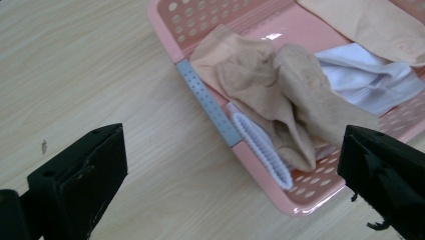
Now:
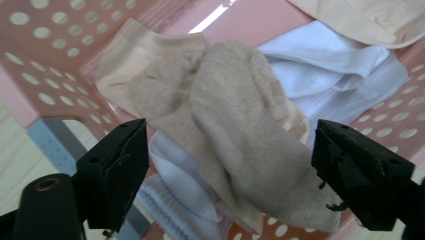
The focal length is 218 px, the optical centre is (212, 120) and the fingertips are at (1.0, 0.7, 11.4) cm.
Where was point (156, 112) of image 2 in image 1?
[234, 86]
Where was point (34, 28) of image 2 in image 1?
[174, 15]
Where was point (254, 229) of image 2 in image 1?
[310, 163]
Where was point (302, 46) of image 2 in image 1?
[344, 57]
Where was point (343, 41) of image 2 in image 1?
[374, 58]
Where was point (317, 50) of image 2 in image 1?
[356, 61]
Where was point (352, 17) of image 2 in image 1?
[382, 43]
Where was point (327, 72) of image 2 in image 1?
[364, 74]
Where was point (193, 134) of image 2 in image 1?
[262, 102]
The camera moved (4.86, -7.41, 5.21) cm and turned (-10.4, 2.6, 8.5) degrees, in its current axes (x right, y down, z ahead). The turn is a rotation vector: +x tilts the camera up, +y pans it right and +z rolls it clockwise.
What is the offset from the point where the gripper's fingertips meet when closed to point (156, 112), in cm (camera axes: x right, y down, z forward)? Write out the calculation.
Match in image 1: (234, 86)
Lens distortion: small
Without the rotation = (234, 86) rotated by (10.4, -2.6, -8.5) degrees = (216, 42)
Disparity in y = 42 - 112 = -70 px
Pixels from centre = 42 - 120 = -78 px
Depth = (focal length × move down - pixels from centre × move ahead) / disparity = (218 × (-7.41) - (-78) × 5.21) / (-70) = (-1615.38 - (-406.38)) / (-70) = -1209 / (-70) = 17.3 cm
Right of the camera = (x - centre x) × depth / focal length = (156 - 212) × 17.3 / 218 = -4.4 cm
Down from the camera = (y - centre y) × depth / focal length = (112 - 120) × 17.3 / 218 = -0.6 cm
From the fingertips = (right, down, depth) - fingertips = (-4.4, -0.6, 17.3) - (1.0, 0.7, 11.4) = (-5.4, -1.3, 5.9) cm
Between the fingers? no
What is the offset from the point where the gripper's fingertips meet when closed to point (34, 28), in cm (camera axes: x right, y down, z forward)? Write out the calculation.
Match in image 1: (174, 15)
Lens distortion: small
Without the rotation = (174, 15) rotated by (10.4, -2.6, -8.5) degrees = (139, -32)
Disparity in x = 139 - 34 = 105 px
Pixels from centre = 139 - 212 = -73 px
Depth = (focal length × move right - pixels from centre × move ahead) / disparity = (218 × 4.86 - (-73) × 5.21) / 105 = (1059.48 - (-380.33)) / 105 = 1439.81 / 105 = 13.7 cm
Right of the camera = (x - centre x) × depth / focal length = (34 - 212) × 13.7 / 218 = -11.2 cm
Down from the camera = (y - centre y) × depth / focal length = (28 - 120) × 13.7 / 218 = -5.8 cm
From the fingertips = (right, down, depth) - fingertips = (-11.2, -5.8, 13.7) - (1.0, 0.7, 11.4) = (-12.2, -6.5, 2.3) cm
Between the fingers? no
